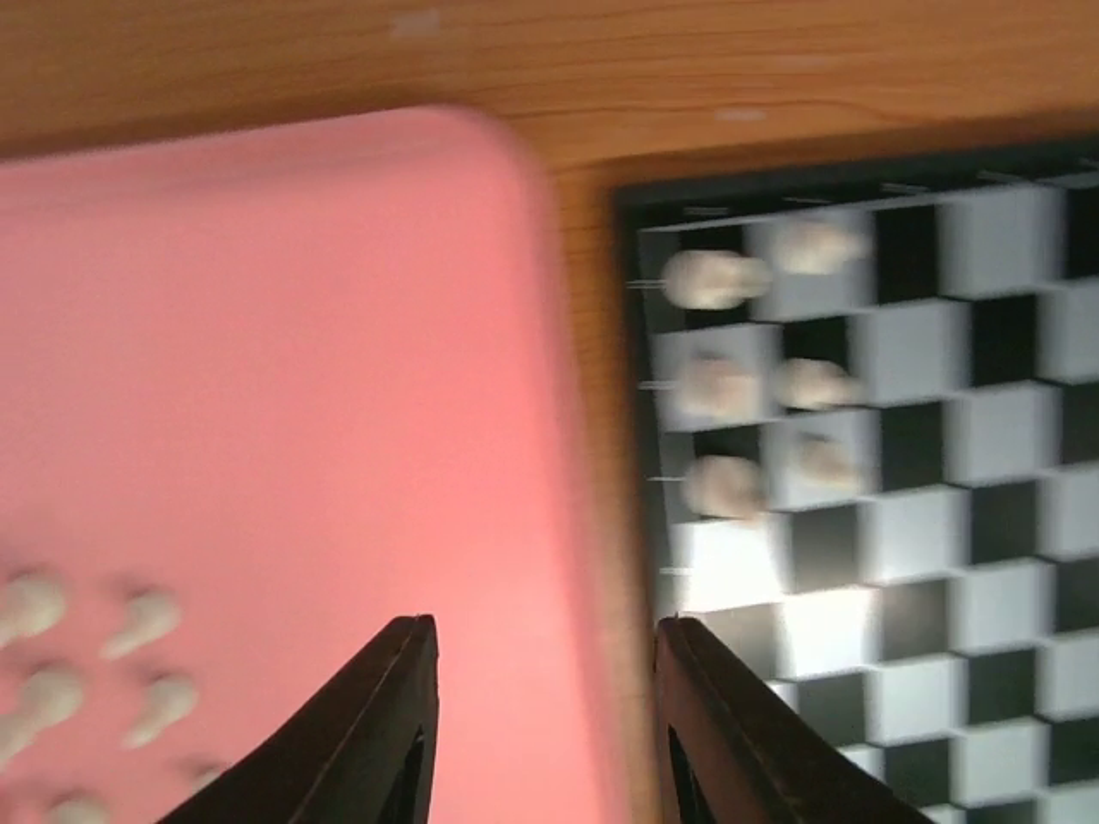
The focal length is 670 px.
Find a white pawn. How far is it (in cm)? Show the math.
Pixel: (155, 613)
Endpoints: (127, 604), (147, 643)
Apparent span = √((147 - 127)² + (643 - 604)²) = 44 px
Physical span ≈ 1.5 cm
Distance from the camera = focal length · physical span / apparent span = 670 · 1.5 / 44 = 22.8 cm
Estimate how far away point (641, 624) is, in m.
0.24
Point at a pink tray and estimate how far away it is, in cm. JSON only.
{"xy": [287, 395], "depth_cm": 22.0}
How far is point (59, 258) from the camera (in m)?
0.21
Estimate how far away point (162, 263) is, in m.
0.21
